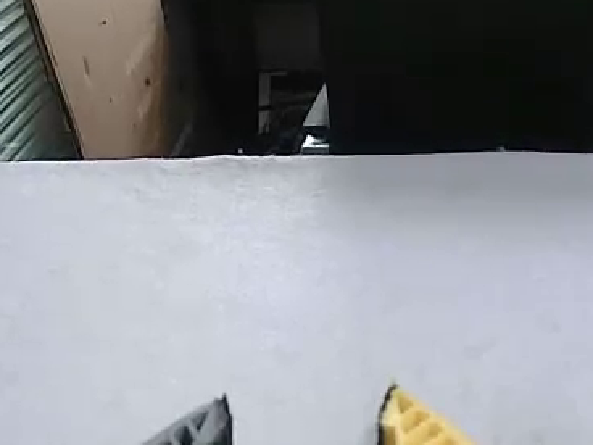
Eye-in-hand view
Could you work out the distance between point (137,203) and point (468,366) (cm)? Round it. Spell it out. -> Twenty-two centimetres
In this picture, how far from the camera is point (564,302) (cm)? Round it. Spell it out. -> Thirty-three centimetres
How far back from the lens is point (468,366) (cm)? Round it. Spell it out. -> Thirty centimetres
depth check: point (81,113) beyond point (137,203)? Reply YES or NO. -> YES
I'd like the distance from the camera to point (124,220). (Unit: cm) Round it. Spell it out. -> Forty-two centimetres
Of point (300,442) and point (553,63), which is a longer way from the camera? -> Point (553,63)
